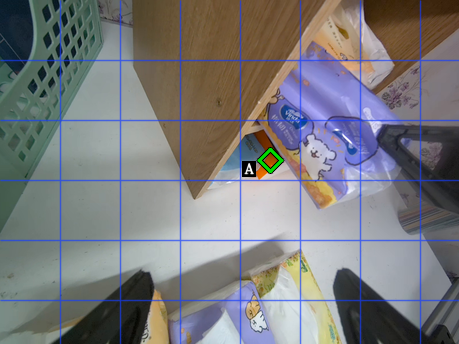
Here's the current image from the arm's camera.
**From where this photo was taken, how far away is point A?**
approximately 307 millimetres

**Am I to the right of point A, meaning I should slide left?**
no

